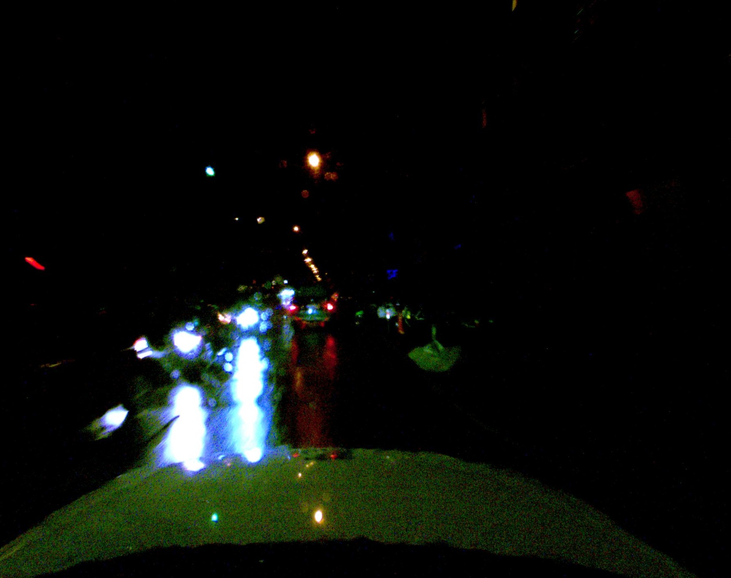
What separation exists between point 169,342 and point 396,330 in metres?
7.65

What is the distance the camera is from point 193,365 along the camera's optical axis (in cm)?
747

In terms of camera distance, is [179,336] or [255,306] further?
[255,306]

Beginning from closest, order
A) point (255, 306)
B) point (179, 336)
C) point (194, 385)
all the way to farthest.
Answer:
point (194, 385) → point (179, 336) → point (255, 306)

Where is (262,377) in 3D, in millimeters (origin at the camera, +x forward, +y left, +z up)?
(6903, 1800, -1512)

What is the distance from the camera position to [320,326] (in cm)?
1652

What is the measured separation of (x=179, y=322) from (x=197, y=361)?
888mm

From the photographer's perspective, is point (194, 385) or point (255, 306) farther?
point (255, 306)

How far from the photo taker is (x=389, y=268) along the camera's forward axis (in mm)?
48988

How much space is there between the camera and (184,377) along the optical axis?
6697 millimetres

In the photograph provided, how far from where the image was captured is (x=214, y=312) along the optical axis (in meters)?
8.67

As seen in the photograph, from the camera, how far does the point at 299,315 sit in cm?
1638

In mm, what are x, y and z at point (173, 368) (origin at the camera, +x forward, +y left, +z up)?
(7133, 3543, -1454)

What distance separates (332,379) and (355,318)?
9895 millimetres

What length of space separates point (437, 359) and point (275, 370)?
3.17 m

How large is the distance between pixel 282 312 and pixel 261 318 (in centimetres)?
156

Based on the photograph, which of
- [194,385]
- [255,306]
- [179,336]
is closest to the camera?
[194,385]

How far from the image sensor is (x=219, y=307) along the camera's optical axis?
8.90 m

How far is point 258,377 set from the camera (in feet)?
22.4

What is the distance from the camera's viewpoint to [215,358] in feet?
27.3

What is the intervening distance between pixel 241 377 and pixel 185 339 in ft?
5.30

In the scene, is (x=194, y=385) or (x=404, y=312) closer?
(x=194, y=385)

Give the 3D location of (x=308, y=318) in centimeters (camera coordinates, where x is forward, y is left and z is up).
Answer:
(1644, 230, -119)
